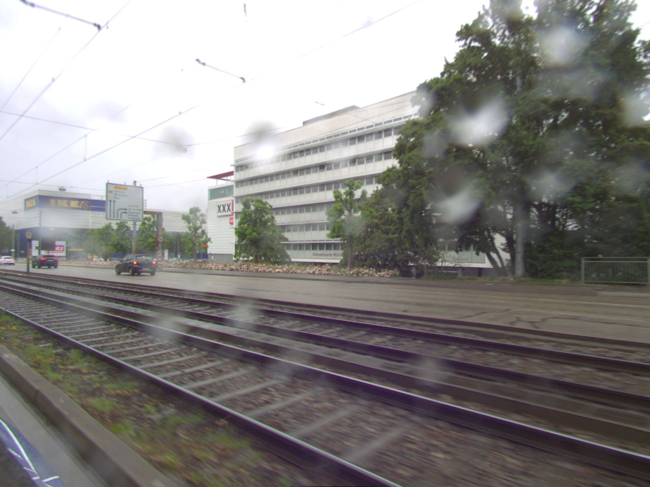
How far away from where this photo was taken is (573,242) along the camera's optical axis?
19.0m

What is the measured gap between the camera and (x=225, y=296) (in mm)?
13775

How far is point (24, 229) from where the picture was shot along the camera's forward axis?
110ft

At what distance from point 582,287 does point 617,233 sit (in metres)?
3.65

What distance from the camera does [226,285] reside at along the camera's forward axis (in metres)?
20.1

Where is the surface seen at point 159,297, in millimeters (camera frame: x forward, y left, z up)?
(14929, 6011, -1900)

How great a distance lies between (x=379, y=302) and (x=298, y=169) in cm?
6577

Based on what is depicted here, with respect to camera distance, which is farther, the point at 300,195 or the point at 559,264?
the point at 300,195

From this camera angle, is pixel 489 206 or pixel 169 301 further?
pixel 489 206

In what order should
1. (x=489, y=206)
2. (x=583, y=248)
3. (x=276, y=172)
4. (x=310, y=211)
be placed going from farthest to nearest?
1. (x=276, y=172)
2. (x=310, y=211)
3. (x=489, y=206)
4. (x=583, y=248)

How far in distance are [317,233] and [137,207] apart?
1396 inches

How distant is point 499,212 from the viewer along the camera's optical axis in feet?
68.4

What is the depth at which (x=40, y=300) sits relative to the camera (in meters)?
14.0

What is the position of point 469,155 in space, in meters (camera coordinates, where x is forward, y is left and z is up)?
(20.77, -7.53, 4.44)

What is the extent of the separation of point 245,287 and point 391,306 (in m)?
9.05

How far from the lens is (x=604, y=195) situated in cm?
1722

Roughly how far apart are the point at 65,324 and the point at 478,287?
49.8ft

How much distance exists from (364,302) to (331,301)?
3.74 feet

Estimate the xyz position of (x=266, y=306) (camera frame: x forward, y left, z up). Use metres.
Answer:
(11.82, 1.69, -1.78)

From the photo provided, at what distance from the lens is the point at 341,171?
6831 cm

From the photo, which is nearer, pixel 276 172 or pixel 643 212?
pixel 643 212

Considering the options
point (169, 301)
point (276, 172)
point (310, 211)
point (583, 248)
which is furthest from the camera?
point (276, 172)

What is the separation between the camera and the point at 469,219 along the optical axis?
21.8 metres
